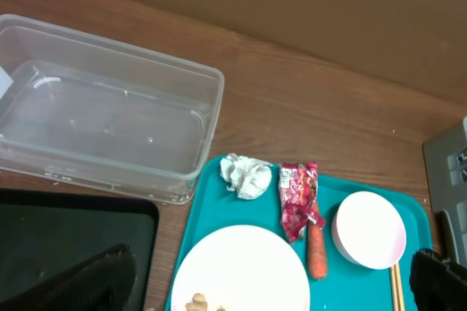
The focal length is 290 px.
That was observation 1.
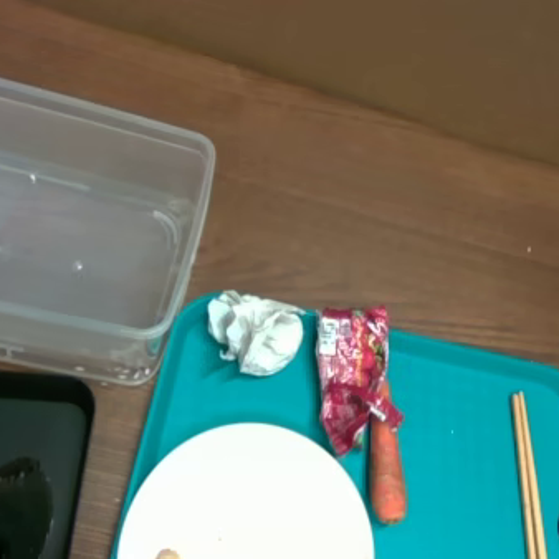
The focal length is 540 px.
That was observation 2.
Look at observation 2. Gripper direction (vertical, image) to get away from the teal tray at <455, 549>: up.
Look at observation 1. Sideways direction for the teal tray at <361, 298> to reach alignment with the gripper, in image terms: left.
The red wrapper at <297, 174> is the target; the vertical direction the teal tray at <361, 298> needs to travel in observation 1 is up.
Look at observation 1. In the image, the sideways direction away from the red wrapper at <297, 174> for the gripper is left.
